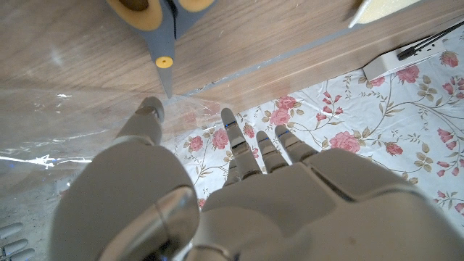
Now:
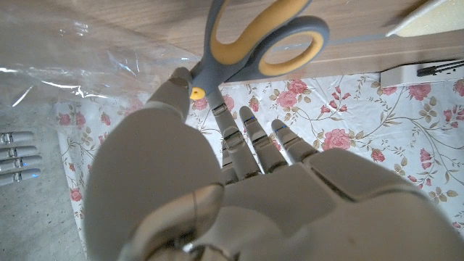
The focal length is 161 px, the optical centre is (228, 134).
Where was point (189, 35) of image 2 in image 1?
[158, 77]
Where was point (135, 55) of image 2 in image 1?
[111, 112]
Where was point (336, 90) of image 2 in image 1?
[326, 96]
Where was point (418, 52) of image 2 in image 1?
[390, 38]
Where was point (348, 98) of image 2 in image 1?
[340, 99]
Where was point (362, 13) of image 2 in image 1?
[317, 12]
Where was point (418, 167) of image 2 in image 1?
[443, 149]
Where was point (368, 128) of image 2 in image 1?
[372, 123]
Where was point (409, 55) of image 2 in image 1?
[382, 43]
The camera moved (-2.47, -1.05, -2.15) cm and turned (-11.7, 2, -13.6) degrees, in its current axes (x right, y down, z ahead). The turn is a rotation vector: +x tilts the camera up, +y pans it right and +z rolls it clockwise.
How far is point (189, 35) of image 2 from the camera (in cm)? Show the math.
In image 1: (158, 77)
Lens distortion: small, but non-square pixels can throw off triangulation
Depth ≈ 20.8 cm
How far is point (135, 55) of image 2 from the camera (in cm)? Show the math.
In image 1: (111, 112)
Lens distortion: small, but non-square pixels can throw off triangulation
Depth ≈ 25.5 cm
